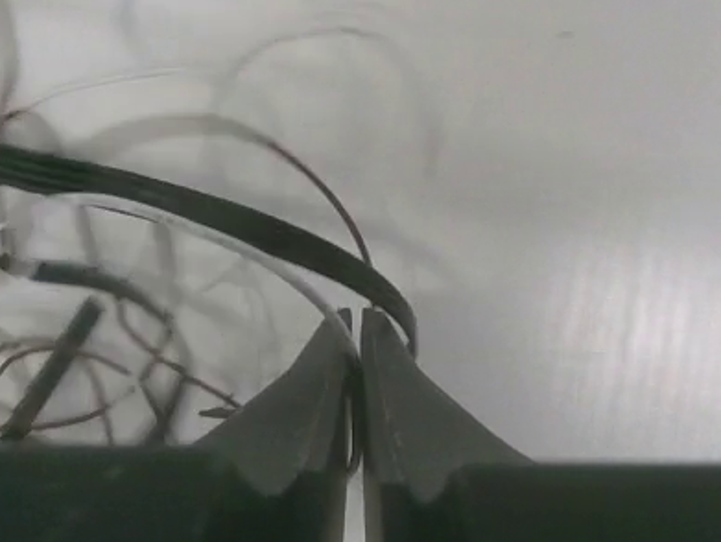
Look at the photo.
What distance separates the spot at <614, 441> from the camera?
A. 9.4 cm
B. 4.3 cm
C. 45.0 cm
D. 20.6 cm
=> D
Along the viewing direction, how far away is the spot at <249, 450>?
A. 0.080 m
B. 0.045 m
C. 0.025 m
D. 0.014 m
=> A
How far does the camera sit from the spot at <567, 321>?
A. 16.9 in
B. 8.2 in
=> B
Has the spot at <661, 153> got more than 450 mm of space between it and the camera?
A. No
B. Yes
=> A
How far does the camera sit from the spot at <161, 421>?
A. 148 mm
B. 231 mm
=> B
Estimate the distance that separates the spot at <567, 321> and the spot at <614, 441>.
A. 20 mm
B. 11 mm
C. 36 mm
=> C
